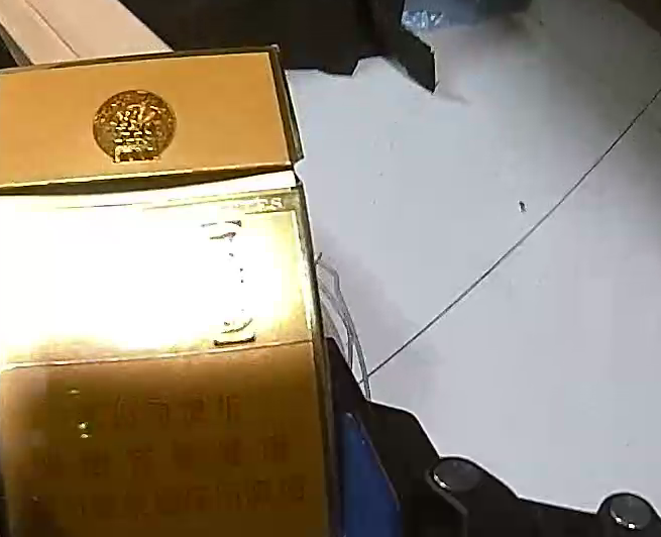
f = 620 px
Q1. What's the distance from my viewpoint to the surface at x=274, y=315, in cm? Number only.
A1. 9.5

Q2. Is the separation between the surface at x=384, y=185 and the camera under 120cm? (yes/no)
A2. Yes.

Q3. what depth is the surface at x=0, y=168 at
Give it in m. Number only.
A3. 0.087

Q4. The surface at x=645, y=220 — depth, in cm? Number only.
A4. 66.5

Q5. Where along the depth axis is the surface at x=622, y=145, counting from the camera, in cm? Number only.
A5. 70.3

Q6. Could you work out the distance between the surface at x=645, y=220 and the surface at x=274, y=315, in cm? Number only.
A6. 69.1

